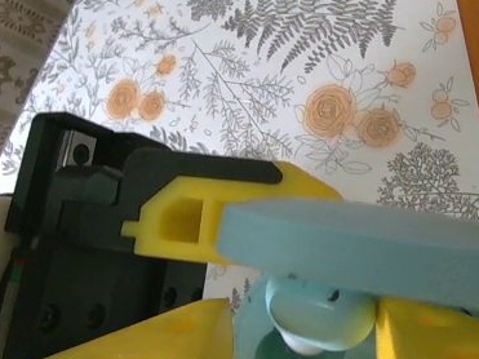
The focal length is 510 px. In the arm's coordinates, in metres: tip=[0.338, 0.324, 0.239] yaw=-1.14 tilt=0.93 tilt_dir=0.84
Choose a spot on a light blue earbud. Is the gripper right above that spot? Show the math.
Light blue earbud: at (320, 311)
Going straight down, the gripper lands at: (304, 322)
Error right in the image ~ 0.005 m
Error up in the image ~ 0.002 m
Image right, in the arm's axes = (cos(yaw), sin(yaw)) = (cos(-1.14), sin(-1.14)) = (0.418, -0.909)
Image up, in the arm's axes = (-sin(yaw), cos(yaw)) = (0.909, 0.418)
Move = error right * image right + error up * image up = 0.005 * (0.418, -0.909) + 0.002 * (0.909, 0.418) = (0.004, -0.004) m
Target = tip + move = (0.338, 0.324) + (0.004, -0.004) = (0.342, 0.320) m
Distance to move = sqrt(0.004**2 + (-0.004)**2) = 0.006 m
Lined up (within 0.02 m)? 0.006 < 0.02, so yes
